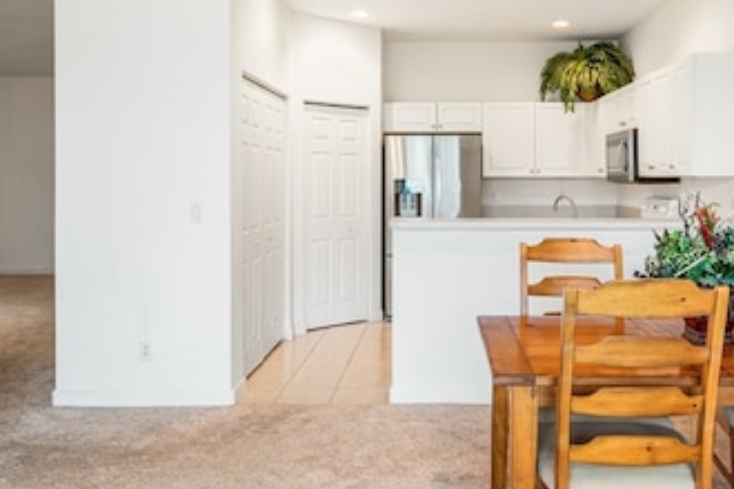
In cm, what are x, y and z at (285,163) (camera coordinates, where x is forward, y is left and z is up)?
(536, 59, 62)

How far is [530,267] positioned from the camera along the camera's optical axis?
392cm

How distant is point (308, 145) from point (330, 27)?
98 centimetres

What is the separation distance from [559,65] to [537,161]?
2.85ft

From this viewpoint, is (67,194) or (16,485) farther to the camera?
(67,194)

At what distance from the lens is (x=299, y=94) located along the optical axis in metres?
5.48

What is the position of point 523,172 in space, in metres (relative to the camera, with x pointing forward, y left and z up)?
(6.25, -1.43, 0.66)

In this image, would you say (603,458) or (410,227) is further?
(410,227)

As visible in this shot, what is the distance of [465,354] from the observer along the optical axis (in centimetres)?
395

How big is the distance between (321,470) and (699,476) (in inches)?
65.3

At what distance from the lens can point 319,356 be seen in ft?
16.5

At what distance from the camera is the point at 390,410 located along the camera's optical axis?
3.86 m

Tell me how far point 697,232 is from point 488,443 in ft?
5.04

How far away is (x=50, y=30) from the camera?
6.50 m

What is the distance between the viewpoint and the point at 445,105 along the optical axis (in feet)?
20.4

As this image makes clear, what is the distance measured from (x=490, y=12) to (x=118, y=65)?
281 centimetres

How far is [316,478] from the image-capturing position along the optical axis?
303cm

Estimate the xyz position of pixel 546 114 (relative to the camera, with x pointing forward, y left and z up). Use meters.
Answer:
(6.19, -1.62, 1.18)

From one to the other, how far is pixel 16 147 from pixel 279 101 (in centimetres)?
577

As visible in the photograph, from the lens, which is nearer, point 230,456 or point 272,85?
point 230,456

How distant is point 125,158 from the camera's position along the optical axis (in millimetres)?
3910

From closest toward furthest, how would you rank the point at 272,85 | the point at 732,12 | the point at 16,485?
1. the point at 16,485
2. the point at 732,12
3. the point at 272,85

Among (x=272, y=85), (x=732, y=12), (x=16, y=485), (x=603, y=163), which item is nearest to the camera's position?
(x=16, y=485)
